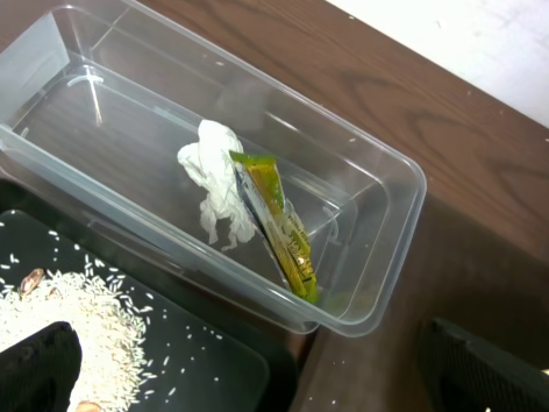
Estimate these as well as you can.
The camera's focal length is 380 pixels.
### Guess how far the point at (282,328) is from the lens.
about 31.2 cm

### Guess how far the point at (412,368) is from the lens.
about 33.3 cm

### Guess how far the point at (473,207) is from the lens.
about 41.8 cm

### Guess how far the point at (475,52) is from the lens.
about 45.9 cm

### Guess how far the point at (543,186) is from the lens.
about 45.8 cm

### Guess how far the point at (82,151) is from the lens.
about 31.8 cm

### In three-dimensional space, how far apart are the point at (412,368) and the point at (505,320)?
about 11.5 cm

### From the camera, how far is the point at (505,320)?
about 37.7 cm

